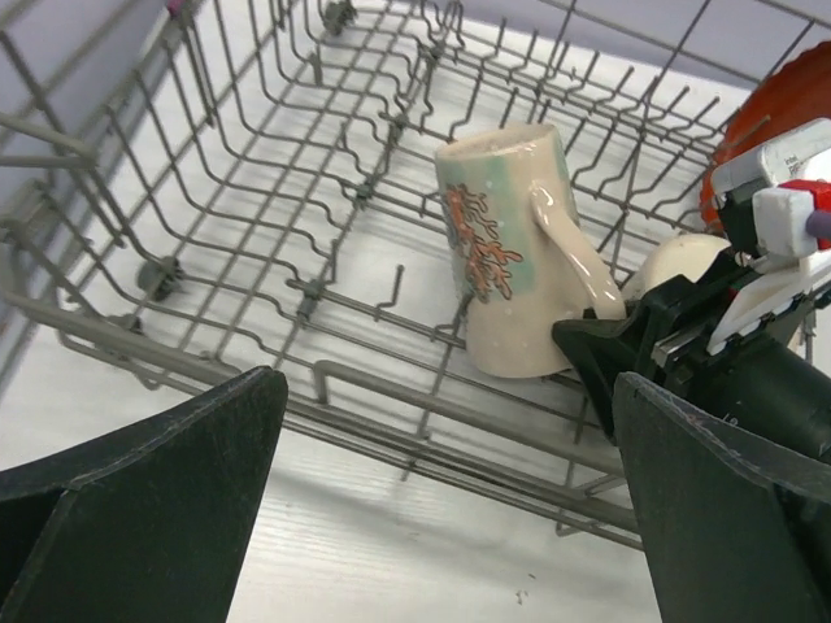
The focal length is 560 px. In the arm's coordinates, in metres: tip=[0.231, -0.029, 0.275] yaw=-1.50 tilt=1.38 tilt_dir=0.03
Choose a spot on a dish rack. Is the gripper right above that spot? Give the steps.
Dish rack: pixel (214, 239)
Going straight down, the gripper lands at: (379, 525)
Gap right in the picture ≈ -0.150 m
Gap up in the picture ≈ 0.210 m
Picture right, in the arm's axes = (cos(yaw), sin(yaw)) = (cos(-1.50), sin(-1.50)) = (0.071, -0.997)
Picture up, in the arm's axes = (-sin(yaw), cos(yaw)) = (0.997, 0.071)
Move = gap right · picture right + gap up · picture up = -0.150 · (0.071, -0.997) + 0.210 · (0.997, 0.071) = (0.199, 0.164) m
Target = tip + move = (0.231, -0.029) + (0.199, 0.164) = (0.430, 0.135) m
Length of the move = √(0.199² + 0.164²) = 0.258 m
Lined up (within 0.02 m)? 0.258 ≥ 0.02, so no
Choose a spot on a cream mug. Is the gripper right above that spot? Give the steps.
Cream mug: pixel (531, 271)
Going straight down, the gripper lands at: (379, 525)
Gap right in the picture ≈ 0.068 m
Gap up in the picture ≈ 0.121 m
Picture right, in the arm's axes = (cos(yaw), sin(yaw)) = (cos(-1.50), sin(-1.50)) = (0.071, -0.997)
Picture up, in the arm's axes = (-sin(yaw), cos(yaw)) = (0.997, 0.071)
Move = gap right · picture right + gap up · picture up = 0.068 · (0.071, -0.997) + 0.121 · (0.997, 0.071) = (0.125, -0.059) m
Target = tip + move = (0.231, -0.029) + (0.125, -0.059) = (0.356, -0.088) m
Length of the move = √(0.125² + (-0.059)²) = 0.138 m
Lined up (within 0.02 m)? 0.138 ≥ 0.02, so no
